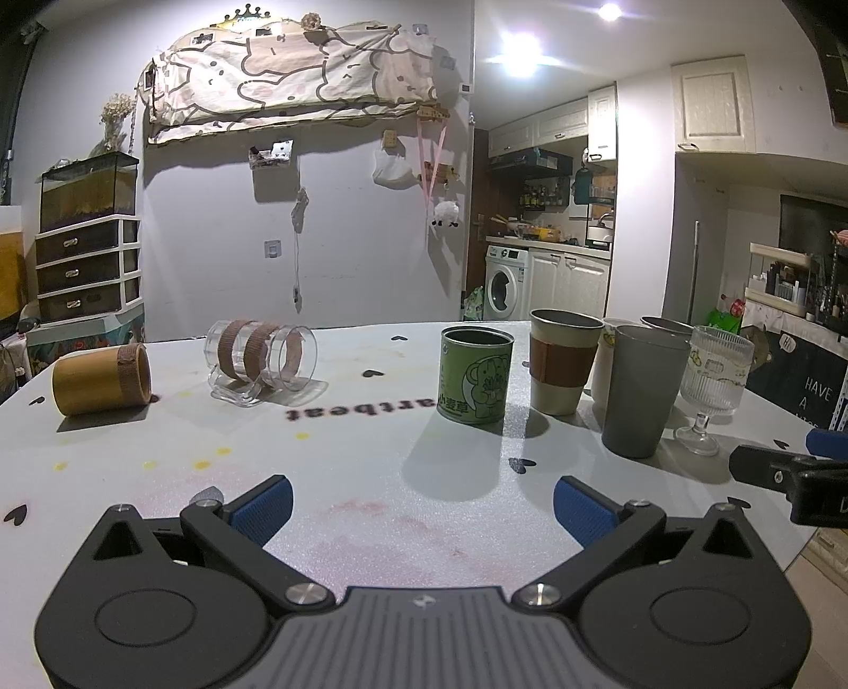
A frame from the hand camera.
1. More than 0.2 metres wide: is that true of the green tin cup @ (475, 355)? Yes or no?
no
2. which is nearer, the grey tumbler @ (649, 364) or the white paper cup @ (563, 338)
the grey tumbler
